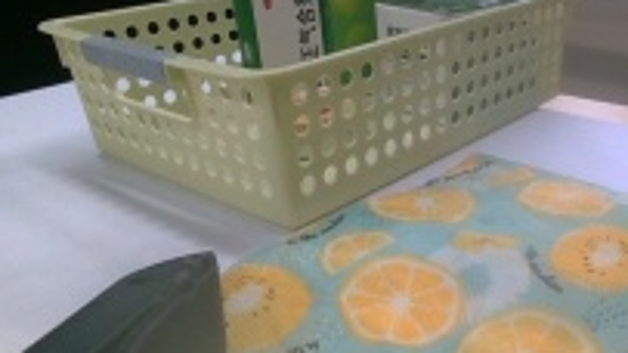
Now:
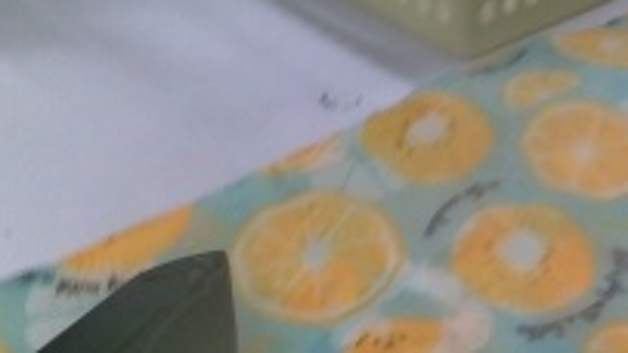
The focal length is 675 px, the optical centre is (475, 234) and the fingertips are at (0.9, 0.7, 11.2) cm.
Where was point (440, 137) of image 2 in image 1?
[259, 306]
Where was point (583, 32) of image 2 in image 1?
[399, 194]
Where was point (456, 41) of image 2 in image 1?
[282, 214]
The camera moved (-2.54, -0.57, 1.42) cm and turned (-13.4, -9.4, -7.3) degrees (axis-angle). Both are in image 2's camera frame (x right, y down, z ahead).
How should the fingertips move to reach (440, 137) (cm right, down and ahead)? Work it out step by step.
In image 1: (259, 306)
Lens distortion: small
Without the rotation = (259, 306) rotated by (13.4, 9.4, 7.3) degrees = (378, 127)
Shift in x = 378 - 440 = -62 px
Pixels from centre = 378 - 475 = -97 px
Depth = (focal length × move right - pixels from centre × move ahead) / shift = (675 × (-2.54) - (-97) × 1.42) / (-62) = (-1714.5 - (-137.74)) / (-62) = -1576.76 / (-62) = 25.4 cm
Right of the camera = (x - centre x) × depth / focal length = (440 - 475) × 25.4 / 675 = -1.3 cm
Down from the camera = (y - centre y) × depth / focal length = (137 - 234) × 25.4 / 675 = -3.7 cm
Offset = (right, down, depth) - fingertips = (-1.3, -3.7, 25.4) - (0.9, 0.7, 11.2) = (-2.2, -4.4, 14.2) cm
If I closed now, would that point be between the fingertips? no
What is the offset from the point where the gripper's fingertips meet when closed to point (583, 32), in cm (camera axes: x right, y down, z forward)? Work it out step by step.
In image 1: (399, 194)
Lens distortion: small
Without the rotation = (399, 194) rotated by (13.4, 9.4, 7.3) degrees = (526, 28)
Shift in x = 526 - 583 = -57 px
Pixels from centre = 526 - 475 = 51 px
Depth = (focal length × move right - pixels from centre × move ahead) / shift = (675 × (-2.54) - 51 × 1.42) / (-57) = (-1714.5 - 72.42) / (-57) = -1786.92 / (-57) = 31.3 cm
Right of the camera = (x - centre x) × depth / focal length = (583 - 475) × 31.3 / 675 = 5.0 cm
Down from the camera = (y - centre y) × depth / focal length = (32 - 234) × 31.3 / 675 = -9.4 cm
Offset = (right, down, depth) - fingertips = (5.0, -9.4, 31.3) - (0.9, 0.7, 11.2) = (4.1, -10.1, 20.1) cm
If I closed now, would that point be between the fingertips? no
